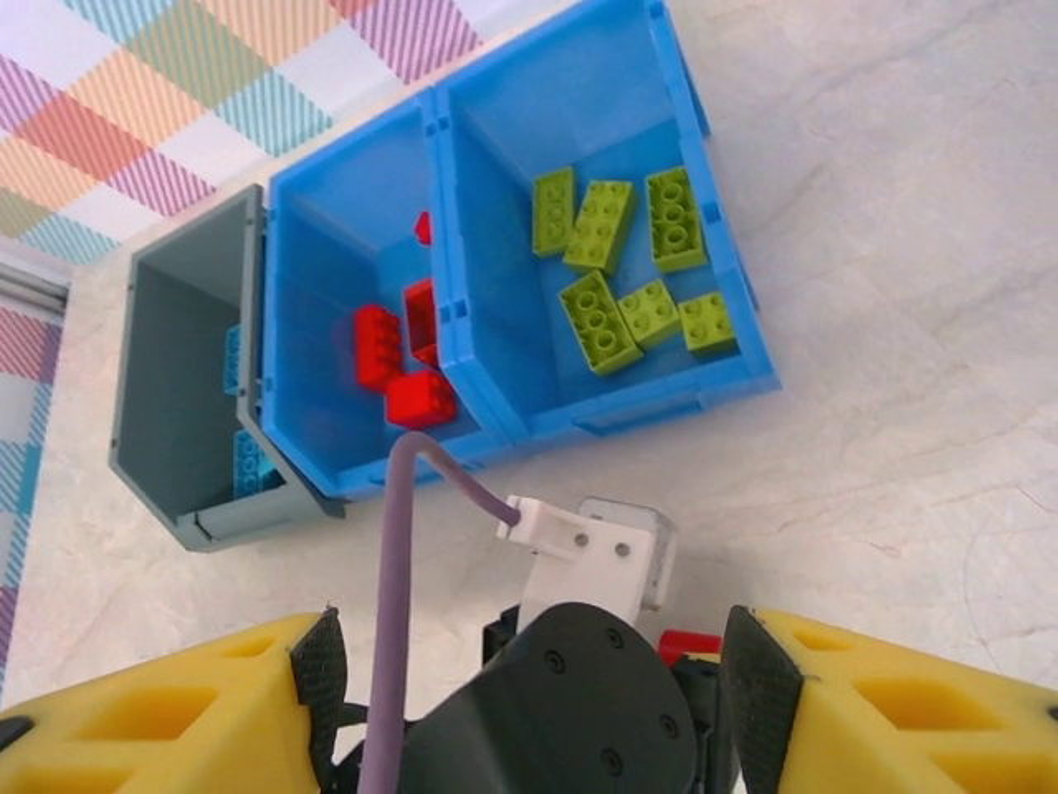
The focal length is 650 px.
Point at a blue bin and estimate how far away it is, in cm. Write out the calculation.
Position in the image: (589, 91)
Edges: (518, 38), (626, 429)
Size in the image = sqrt((626 - 518)^2 + (429 - 38)^2) = 406 px
Real size: about 24.7 cm
Depth = focal length * real size / size in the image = 650 * 24.7 / 406 = 39.5 cm
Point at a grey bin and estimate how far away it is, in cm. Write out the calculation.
Position in the image: (195, 282)
Edges: (162, 239), (241, 541)
Size in the image = sqrt((241 - 162)^2 + (541 - 239)^2) = 312 px
Real size: about 25.5 cm
Depth = focal length * real size / size in the image = 650 * 25.5 / 312 = 53.1 cm
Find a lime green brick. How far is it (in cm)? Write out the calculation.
Position in the image: (607, 346)
Edges: (577, 335), (621, 312)
Size in the image = sqrt((621 - 577)^2 + (335 - 312)^2) = 50 px
Real size: about 3.2 cm
Depth = focal length * real size / size in the image = 650 * 3.2 / 50 = 41.6 cm
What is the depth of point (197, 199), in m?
0.740
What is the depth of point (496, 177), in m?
0.446
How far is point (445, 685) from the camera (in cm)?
43.0
